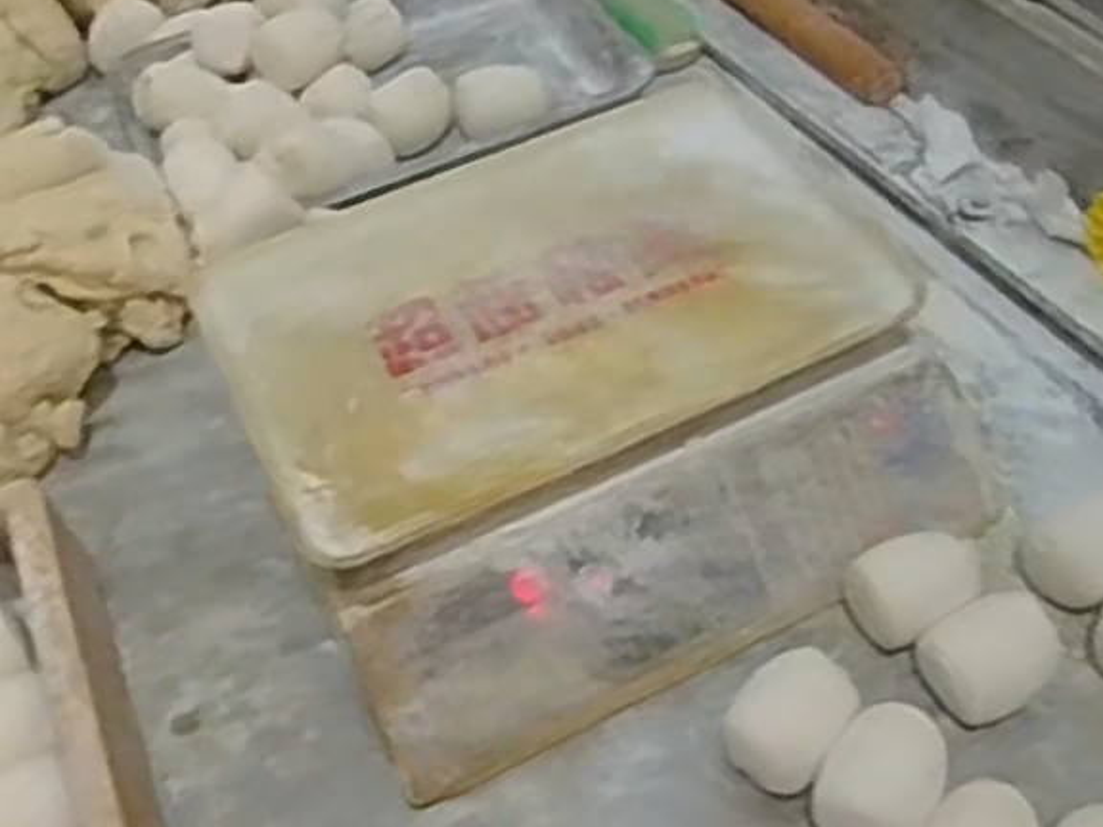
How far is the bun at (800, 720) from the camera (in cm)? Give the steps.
Edges: (828, 656), (748, 778)
Physical size ≈ 6.7 cm
Size in pixels = √((828 - 748)² + (778 - 656)²) = 146 px
Focal length ≈ 1290 px
Depth = focal length × physical size / size in pixels = 1290 × 6.7 / 146 = 59.2 cm
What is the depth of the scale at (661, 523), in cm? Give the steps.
Edges: (296, 545), (919, 267)
Physical size ≈ 36.5 cm
Size in pixels = √((919 - 296)² + (545 - 267)²) = 682 px
Depth = focal length × physical size / size in pixels = 1290 × 36.5 / 682 = 69.0 cm
